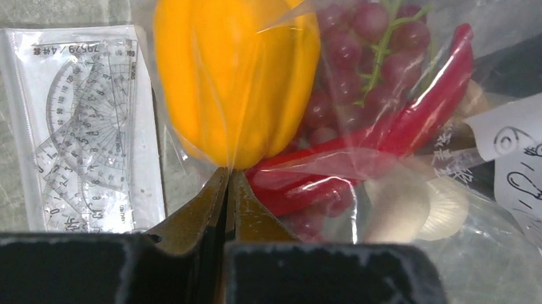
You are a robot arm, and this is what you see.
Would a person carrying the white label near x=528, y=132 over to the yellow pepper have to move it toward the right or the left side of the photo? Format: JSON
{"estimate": "left"}
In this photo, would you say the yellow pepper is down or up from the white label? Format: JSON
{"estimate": "up"}
